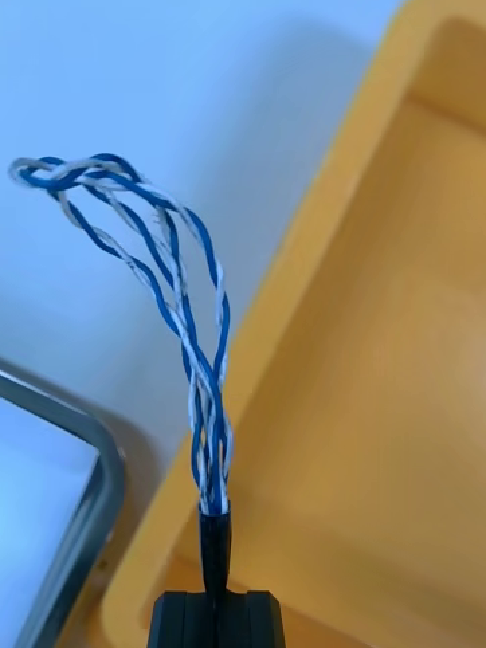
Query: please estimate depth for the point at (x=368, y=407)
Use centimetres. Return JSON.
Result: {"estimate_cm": 27.8}
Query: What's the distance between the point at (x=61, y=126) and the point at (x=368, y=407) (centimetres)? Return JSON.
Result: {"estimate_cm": 21.5}
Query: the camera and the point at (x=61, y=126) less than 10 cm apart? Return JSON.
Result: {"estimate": false}
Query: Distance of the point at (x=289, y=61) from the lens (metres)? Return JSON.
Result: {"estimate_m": 0.269}
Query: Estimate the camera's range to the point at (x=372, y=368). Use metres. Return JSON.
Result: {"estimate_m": 0.277}
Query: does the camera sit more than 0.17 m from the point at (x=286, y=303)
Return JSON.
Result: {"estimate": true}
